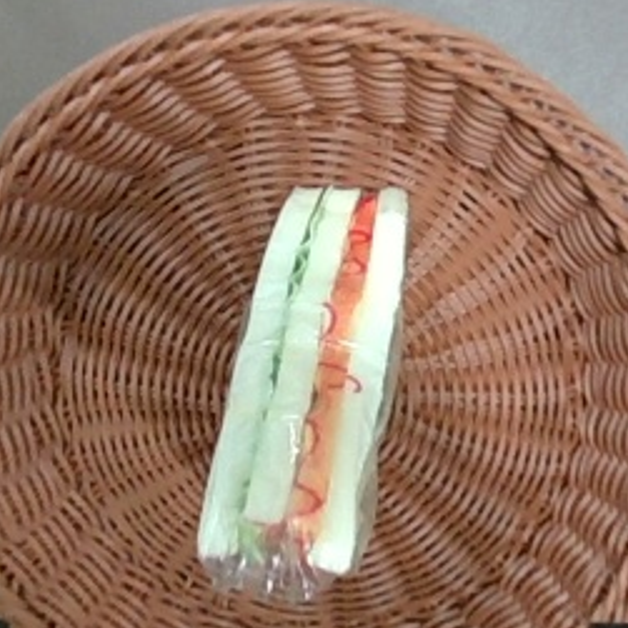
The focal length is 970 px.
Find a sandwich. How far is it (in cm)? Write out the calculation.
Position in the image: (308, 394)
Edges: (230, 375), (388, 403)
Span in the image = sqrt((388 - 230)**2 + (403 - 375)**2) = 160 px
Physical span ~ 5.2 cm
Distance = focal length * physical span / span in the image = 970 * 5.2 / 160 = 31.5 cm
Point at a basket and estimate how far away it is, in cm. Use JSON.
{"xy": [561, 464], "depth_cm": 39.9}
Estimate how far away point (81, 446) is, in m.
0.407
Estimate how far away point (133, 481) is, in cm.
40.5
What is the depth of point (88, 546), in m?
0.403
